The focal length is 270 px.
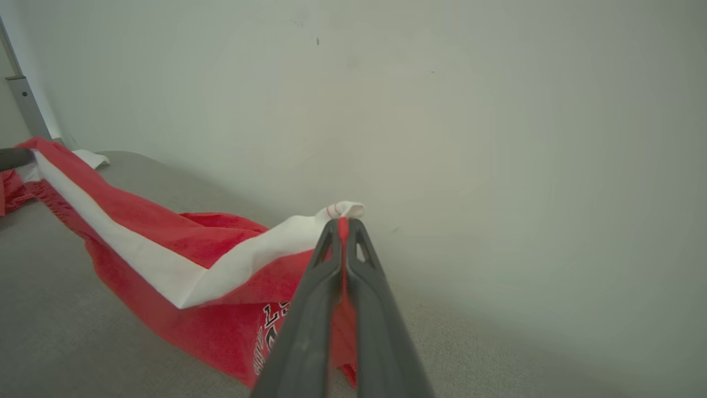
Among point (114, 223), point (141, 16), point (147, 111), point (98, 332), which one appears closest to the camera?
point (114, 223)

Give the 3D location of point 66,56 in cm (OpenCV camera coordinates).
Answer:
(-74.4, -37.2, 66.5)

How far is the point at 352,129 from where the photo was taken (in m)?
0.40

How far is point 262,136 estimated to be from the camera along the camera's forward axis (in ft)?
1.56

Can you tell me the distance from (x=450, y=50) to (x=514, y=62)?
6.9cm

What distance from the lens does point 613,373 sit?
0.37 metres

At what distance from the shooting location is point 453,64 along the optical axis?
30.8 centimetres

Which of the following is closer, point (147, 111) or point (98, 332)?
point (98, 332)

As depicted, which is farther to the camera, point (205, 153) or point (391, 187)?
point (205, 153)

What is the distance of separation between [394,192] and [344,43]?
0.21 metres

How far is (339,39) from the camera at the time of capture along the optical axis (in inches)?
13.84

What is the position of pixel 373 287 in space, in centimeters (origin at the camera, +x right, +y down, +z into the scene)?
(0.6, 2.4, 7.2)

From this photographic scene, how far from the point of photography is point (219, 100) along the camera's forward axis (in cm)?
48.8

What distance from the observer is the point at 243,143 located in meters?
0.51

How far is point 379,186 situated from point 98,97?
2.553 feet

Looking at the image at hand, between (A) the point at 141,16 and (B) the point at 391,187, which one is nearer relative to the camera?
(B) the point at 391,187

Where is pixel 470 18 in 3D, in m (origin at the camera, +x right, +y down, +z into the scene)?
(0.128, -0.192, 0.283)

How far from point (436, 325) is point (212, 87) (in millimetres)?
521

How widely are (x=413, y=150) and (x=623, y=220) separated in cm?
25.4

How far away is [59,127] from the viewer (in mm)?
819

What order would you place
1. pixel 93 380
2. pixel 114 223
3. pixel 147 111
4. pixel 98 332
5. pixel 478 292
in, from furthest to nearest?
pixel 147 111 → pixel 478 292 → pixel 98 332 → pixel 93 380 → pixel 114 223

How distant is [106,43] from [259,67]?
1.459 ft

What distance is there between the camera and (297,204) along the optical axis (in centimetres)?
50.8
